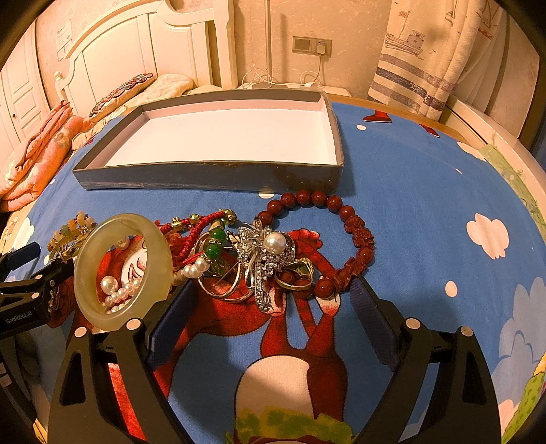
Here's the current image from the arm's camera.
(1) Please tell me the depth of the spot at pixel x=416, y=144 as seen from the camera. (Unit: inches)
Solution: Estimated at 8.6 inches.
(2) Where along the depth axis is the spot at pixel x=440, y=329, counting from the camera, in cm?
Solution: Looks like 9.2 centimetres.
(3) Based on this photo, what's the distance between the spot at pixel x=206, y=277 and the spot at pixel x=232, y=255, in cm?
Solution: About 2.3 centimetres apart.
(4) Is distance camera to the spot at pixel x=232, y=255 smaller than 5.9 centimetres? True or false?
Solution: False.
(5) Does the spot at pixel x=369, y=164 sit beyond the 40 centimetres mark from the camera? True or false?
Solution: False.
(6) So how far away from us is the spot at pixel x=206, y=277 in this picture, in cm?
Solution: Roughly 12.1 centimetres from the viewpoint.
